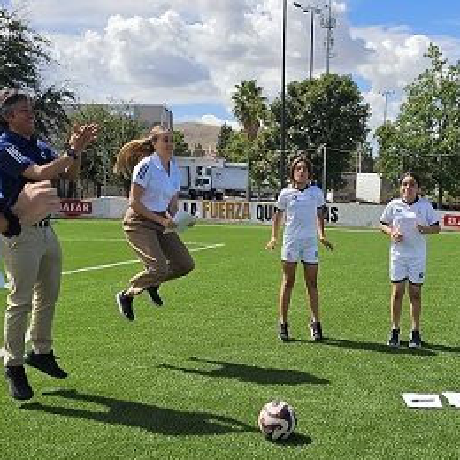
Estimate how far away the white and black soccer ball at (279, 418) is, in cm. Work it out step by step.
Edge pixels: (276, 399), (276, 442)
True size ~ 30.0 cm
Apparent size = 442 - 399 = 43 px
Focal length ~ 650 px
Distance from the camera = focal length * true size / apparent size = 650 * 30.0 / 43 = 453.5 cm
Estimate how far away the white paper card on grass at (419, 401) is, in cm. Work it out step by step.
Edge pixels: (403, 400), (441, 401)
True size ~ 32.9 cm
Apparent size = sqrt((441 - 403)**2 + (401 - 400)**2) = 38 px
Distance from the camera = focal length * true size / apparent size = 650 * 32.9 / 38 = 562.8 cm
